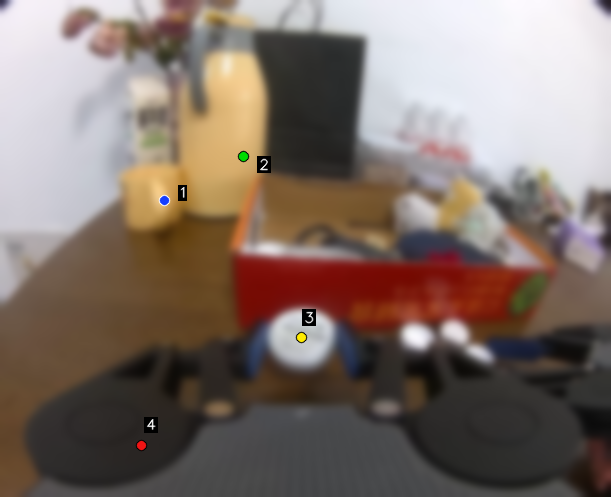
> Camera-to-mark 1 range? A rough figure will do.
32 cm.
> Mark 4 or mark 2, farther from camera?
Mark 2.
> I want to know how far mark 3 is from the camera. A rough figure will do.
14 cm.
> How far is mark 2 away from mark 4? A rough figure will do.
40 cm.
